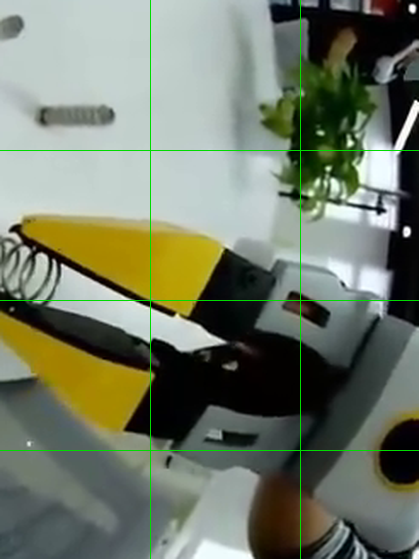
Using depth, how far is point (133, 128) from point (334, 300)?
11.7 inches

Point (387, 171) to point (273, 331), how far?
214.6 inches

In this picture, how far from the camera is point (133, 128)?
13.4 inches

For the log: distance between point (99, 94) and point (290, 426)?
11.3 inches

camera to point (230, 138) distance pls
28.9 inches

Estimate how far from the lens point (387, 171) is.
182.8 inches

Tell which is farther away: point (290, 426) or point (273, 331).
point (290, 426)

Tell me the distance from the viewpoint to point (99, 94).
10.7 inches

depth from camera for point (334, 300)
4.7 inches

